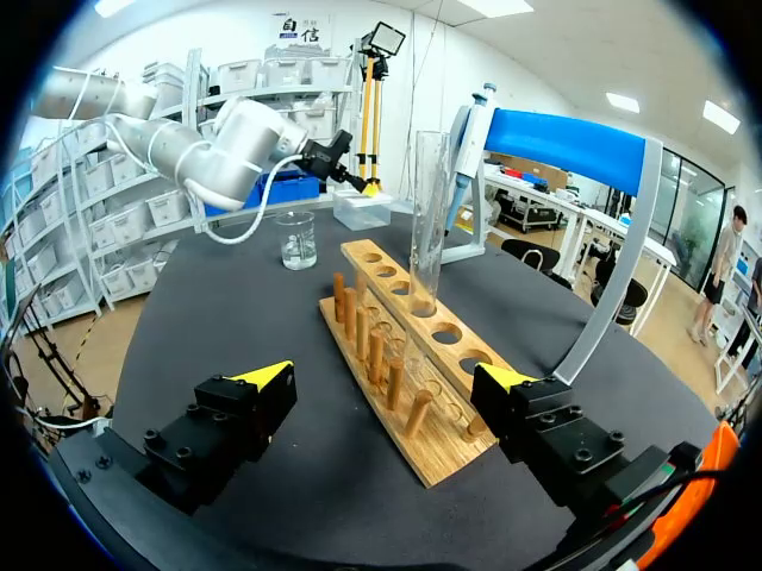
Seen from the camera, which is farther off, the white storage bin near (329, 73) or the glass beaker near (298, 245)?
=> the white storage bin
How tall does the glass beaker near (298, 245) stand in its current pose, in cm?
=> 7.9 centimeters
